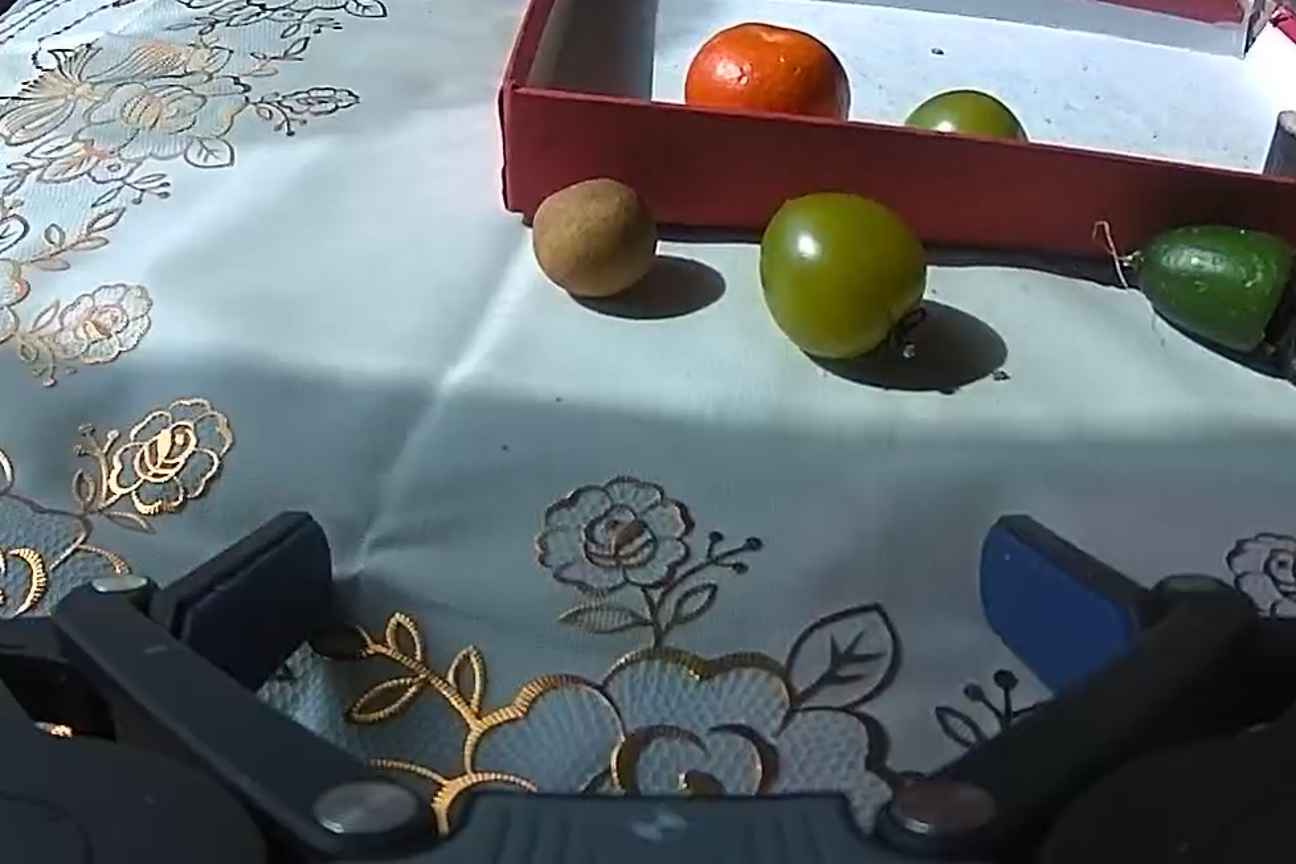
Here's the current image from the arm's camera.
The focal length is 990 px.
Question: After mirroring the image left-to-right, which would appear higher, the orange located at (752, 66) or the green fruit located at (841, 269)?
Answer: The orange

Question: If this photo were rotated a full 360 degrees, would the small brown fruit located at (591, 233) end up to the right or left of the big green tomato located at (965, 114)?
Answer: Left

Question: If you packed items into a bag while scanning the picture left to right, would the green fruit located at (841, 269) go in after the small brown fruit located at (591, 233)?
Answer: Yes

Question: If a tracker's offset is estimated x minus true x (rightward positive), and it put the estimate on the big green tomato located at (965, 114) when the truth was the orange located at (752, 66), is the offset positive or negative?
Answer: Positive

